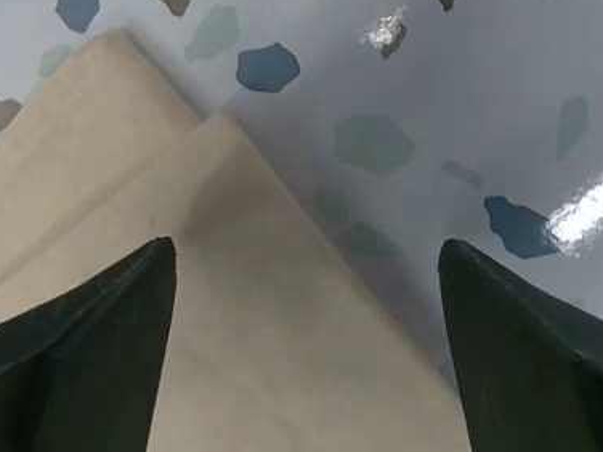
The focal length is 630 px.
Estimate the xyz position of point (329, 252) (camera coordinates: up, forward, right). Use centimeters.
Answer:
(-0.7, 16.7, 0.7)

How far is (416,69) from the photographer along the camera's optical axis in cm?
14.7

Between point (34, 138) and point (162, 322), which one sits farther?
point (34, 138)

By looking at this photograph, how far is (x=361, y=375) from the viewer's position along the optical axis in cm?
17.9

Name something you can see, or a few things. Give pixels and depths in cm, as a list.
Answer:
- cloth (268, 395): 18.7 cm

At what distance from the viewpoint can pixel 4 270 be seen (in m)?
0.190

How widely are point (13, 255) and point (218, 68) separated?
86mm

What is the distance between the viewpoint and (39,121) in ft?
0.559

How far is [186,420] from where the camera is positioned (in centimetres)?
19.6

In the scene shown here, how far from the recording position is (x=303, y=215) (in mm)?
165

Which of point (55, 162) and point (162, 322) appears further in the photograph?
point (55, 162)

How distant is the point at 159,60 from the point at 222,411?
0.103 m

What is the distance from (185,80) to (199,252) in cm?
4.7

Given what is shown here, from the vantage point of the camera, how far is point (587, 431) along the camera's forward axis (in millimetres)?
72

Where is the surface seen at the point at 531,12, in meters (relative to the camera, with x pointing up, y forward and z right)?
(0.048, 0.138, 0.052)

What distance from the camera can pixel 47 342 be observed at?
0.088 meters

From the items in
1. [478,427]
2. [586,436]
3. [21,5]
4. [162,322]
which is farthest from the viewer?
[21,5]

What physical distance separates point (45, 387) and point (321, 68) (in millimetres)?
99
